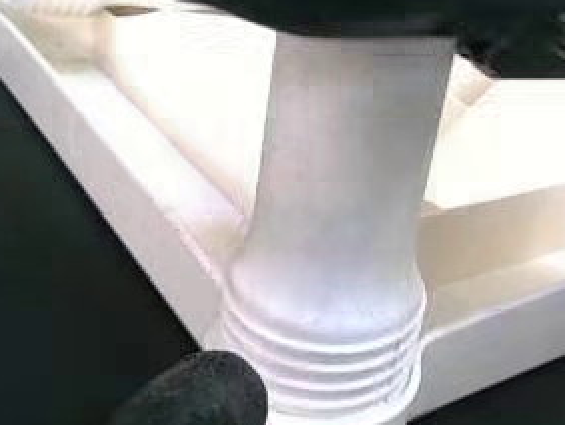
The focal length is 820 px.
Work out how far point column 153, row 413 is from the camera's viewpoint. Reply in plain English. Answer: About 81 mm from the camera.
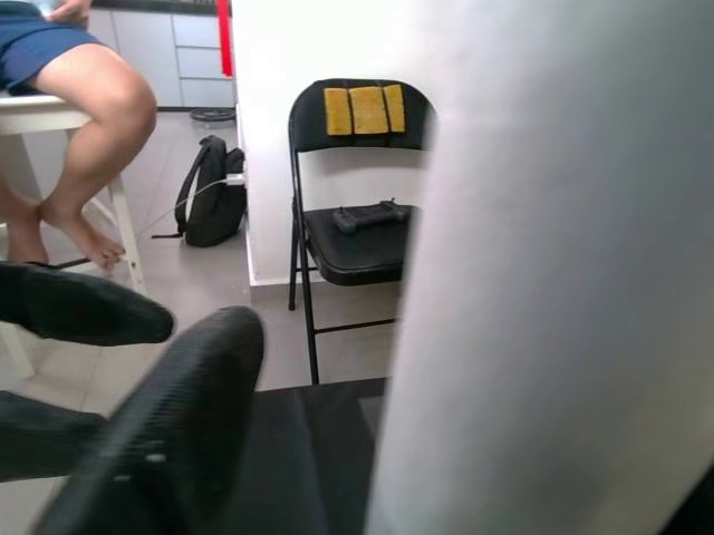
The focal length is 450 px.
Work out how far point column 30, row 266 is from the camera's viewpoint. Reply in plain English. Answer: About 143 mm from the camera.
